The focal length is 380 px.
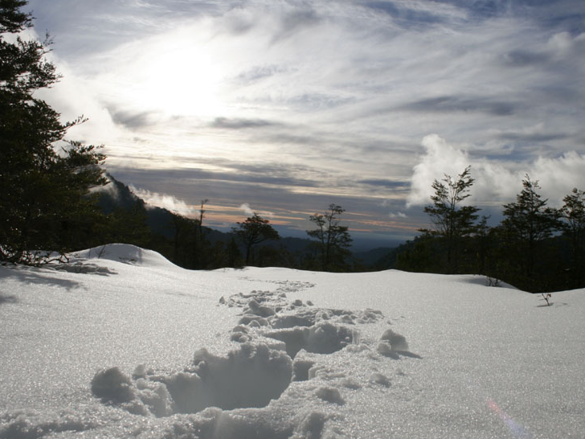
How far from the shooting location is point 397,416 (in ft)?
4.14

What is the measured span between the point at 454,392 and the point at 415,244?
1770 centimetres

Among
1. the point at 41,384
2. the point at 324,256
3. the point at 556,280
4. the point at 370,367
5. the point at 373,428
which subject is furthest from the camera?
the point at 324,256

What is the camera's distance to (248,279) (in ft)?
21.7

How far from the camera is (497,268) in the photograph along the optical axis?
17.4 meters

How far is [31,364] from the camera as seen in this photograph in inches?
65.1

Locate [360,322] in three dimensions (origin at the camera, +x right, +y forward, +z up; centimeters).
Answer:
(49, 266, -73)

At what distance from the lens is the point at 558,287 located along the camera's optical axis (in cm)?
1701

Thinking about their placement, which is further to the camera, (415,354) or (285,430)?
(415,354)

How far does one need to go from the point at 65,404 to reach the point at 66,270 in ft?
12.5

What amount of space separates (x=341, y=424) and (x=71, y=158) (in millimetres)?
11453

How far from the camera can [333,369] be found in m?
1.71

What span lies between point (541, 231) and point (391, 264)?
2026cm

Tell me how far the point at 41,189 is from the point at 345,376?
752cm

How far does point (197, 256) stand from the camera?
27.7 meters

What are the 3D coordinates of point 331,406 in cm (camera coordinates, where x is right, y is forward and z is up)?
(14, 135, -67)

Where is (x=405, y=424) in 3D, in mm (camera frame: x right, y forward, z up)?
(377, 1214, -679)

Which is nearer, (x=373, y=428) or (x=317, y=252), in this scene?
(x=373, y=428)

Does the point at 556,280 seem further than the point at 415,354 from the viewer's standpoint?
Yes

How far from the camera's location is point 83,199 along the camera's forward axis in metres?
11.6

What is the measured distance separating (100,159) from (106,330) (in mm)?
10157

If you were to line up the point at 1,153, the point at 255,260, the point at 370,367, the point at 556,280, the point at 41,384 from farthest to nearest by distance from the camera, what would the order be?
the point at 255,260 > the point at 556,280 > the point at 1,153 > the point at 370,367 > the point at 41,384

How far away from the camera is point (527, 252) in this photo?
1788 cm
